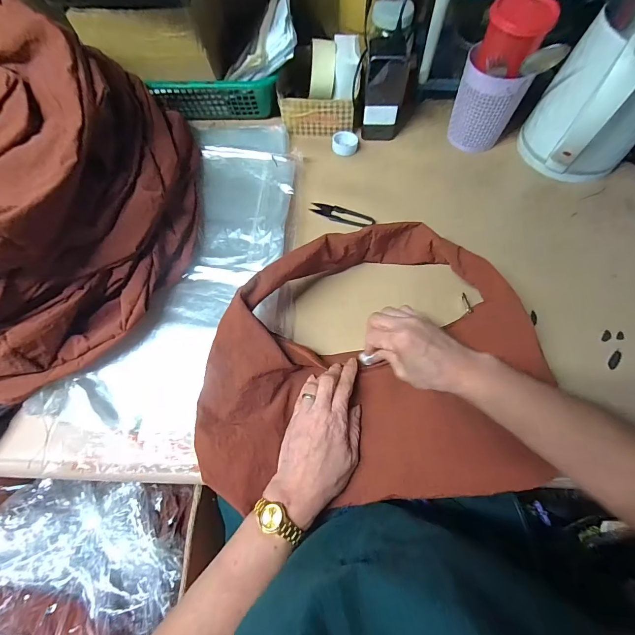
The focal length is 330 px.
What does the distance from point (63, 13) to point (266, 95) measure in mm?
307

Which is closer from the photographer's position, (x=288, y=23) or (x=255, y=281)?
(x=255, y=281)

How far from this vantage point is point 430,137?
572 millimetres

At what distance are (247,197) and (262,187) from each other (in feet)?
0.095

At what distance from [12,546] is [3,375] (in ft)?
0.991

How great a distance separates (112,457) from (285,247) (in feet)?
1.085

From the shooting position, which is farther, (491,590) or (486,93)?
(486,93)

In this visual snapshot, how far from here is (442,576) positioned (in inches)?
8.91

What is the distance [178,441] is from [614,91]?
0.637 m

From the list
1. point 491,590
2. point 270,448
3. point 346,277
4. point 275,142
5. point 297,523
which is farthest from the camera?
point 275,142

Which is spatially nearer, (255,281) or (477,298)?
(255,281)

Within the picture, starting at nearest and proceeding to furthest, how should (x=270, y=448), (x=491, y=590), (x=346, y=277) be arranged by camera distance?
(x=491, y=590), (x=270, y=448), (x=346, y=277)

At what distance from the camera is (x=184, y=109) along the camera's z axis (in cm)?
56.7

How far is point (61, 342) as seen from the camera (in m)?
0.380

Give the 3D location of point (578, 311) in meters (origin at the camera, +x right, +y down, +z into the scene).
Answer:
(0.344, -0.007, 0.440)

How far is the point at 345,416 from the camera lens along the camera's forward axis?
1.174ft

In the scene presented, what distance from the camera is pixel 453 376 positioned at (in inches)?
13.39

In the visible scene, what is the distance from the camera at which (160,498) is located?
0.557 m

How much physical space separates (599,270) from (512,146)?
0.249 metres

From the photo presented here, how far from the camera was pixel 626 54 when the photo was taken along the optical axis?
0.357 metres

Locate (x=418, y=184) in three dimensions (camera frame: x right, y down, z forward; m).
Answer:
(0.161, -0.212, 0.534)

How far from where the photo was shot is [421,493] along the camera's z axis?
0.334 meters

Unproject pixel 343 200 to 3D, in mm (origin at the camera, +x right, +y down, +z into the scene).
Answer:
(40, -183, 520)
